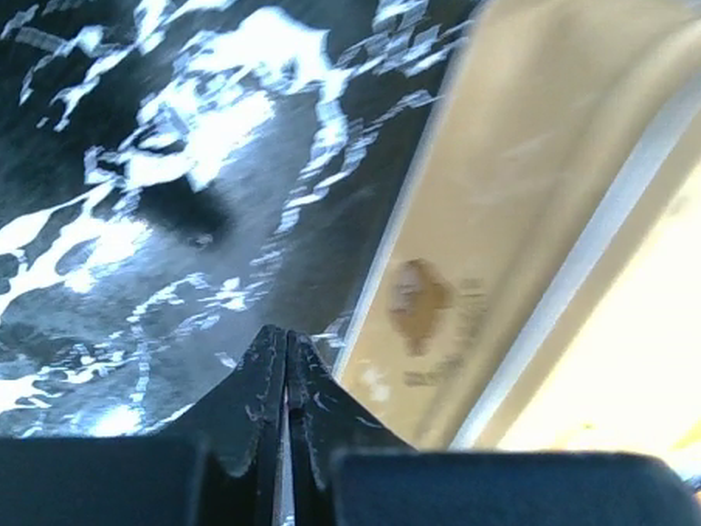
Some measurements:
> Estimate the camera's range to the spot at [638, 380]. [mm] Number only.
174
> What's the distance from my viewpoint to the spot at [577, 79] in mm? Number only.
126
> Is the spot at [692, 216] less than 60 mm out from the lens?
no
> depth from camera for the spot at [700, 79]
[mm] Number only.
109
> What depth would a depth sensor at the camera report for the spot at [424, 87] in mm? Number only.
156
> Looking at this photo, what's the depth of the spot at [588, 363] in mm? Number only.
145
